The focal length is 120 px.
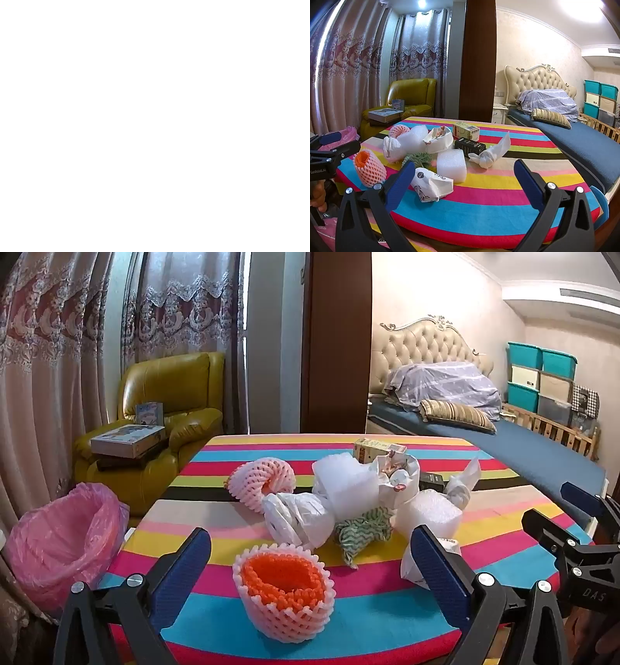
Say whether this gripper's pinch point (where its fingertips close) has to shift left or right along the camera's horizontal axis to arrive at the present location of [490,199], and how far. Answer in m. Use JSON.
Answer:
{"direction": "right", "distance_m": 0.049}

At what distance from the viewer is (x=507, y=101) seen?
2.036m

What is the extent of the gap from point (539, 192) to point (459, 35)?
196.2 centimetres

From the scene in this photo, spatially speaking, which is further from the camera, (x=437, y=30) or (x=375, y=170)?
(x=437, y=30)

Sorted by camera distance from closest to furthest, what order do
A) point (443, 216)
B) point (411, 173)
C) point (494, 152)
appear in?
point (411, 173)
point (443, 216)
point (494, 152)

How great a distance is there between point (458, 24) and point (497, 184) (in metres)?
2.049

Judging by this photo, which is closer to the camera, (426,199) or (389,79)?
(426,199)

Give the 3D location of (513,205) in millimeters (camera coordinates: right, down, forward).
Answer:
(95, 152, 181)

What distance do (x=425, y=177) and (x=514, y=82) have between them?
6.956 feet

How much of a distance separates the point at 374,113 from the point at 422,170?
125.9 cm

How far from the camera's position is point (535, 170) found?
27.7cm

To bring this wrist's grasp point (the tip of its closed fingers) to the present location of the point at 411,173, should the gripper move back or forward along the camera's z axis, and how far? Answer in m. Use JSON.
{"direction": "back", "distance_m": 0.028}

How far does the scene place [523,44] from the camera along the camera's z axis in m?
1.726

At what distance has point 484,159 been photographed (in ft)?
0.915

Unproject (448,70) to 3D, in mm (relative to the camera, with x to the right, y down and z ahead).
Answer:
(-246, -835, 1598)

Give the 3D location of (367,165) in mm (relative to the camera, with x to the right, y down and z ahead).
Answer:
(-191, 75, 169)

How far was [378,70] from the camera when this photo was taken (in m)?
1.302

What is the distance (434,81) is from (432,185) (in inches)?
70.62

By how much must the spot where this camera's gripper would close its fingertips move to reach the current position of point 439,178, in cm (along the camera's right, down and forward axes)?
(-4.7, 5.7, 7.1)

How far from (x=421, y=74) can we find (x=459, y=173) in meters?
2.030

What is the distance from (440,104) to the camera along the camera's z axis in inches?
76.01

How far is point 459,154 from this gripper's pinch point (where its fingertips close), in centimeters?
13.7

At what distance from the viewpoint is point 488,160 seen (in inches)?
10.87

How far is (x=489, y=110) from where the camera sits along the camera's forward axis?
0.940m

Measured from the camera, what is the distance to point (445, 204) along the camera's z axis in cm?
18.9

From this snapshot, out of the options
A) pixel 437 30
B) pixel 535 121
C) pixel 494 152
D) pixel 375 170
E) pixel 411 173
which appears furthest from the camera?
pixel 437 30

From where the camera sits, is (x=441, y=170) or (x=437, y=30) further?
(x=437, y=30)
